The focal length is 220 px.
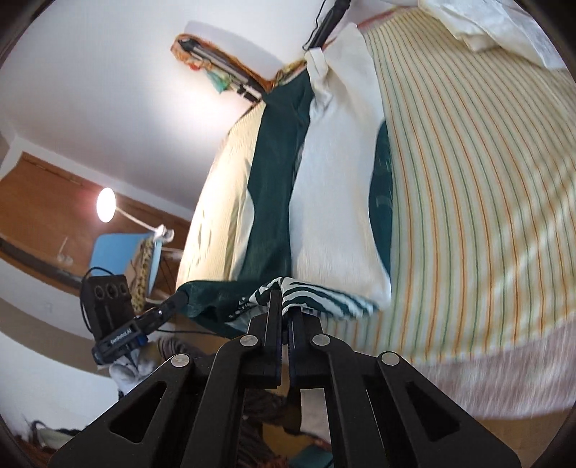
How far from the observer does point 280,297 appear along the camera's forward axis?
108 mm

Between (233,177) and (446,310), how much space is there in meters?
0.430

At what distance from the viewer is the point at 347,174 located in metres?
0.177

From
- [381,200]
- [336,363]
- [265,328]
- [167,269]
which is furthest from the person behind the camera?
[167,269]

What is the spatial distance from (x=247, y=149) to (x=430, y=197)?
15.78 inches

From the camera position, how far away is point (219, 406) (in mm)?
44

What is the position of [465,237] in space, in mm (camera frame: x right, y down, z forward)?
(99, -1, 90)

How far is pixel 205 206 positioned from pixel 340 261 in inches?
18.80

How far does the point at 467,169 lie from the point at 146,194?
192.5cm

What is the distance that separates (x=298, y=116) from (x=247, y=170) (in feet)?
0.454

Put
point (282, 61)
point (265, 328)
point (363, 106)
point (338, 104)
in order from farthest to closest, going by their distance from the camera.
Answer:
point (282, 61) > point (338, 104) > point (363, 106) > point (265, 328)

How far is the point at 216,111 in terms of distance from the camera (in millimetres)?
687

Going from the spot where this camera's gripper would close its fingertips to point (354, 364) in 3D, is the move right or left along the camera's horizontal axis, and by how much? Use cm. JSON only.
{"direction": "right", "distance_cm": 2.2}

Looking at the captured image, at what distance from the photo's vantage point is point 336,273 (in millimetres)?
156

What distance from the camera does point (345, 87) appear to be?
0.222 m

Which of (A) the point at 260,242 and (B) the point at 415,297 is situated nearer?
(B) the point at 415,297

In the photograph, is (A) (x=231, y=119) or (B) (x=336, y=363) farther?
(A) (x=231, y=119)

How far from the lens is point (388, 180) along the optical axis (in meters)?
0.143

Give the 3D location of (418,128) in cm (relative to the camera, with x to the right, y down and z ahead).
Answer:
(10.3, -8.5, 13.0)

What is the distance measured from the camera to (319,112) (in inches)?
9.93

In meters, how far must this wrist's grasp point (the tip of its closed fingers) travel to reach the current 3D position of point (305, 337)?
0.049

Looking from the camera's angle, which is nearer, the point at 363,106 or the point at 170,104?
the point at 363,106

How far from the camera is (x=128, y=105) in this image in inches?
25.39

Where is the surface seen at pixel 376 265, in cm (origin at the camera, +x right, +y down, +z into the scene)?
(6.0, 1.7, 13.2)

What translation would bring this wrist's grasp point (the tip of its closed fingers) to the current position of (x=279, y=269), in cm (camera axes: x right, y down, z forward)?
(-0.4, -0.8, 8.2)

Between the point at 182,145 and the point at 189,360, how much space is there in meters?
1.100

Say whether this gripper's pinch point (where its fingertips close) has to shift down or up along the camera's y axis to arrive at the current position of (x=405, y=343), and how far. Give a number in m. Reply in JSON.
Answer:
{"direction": "down", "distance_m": 0.022}
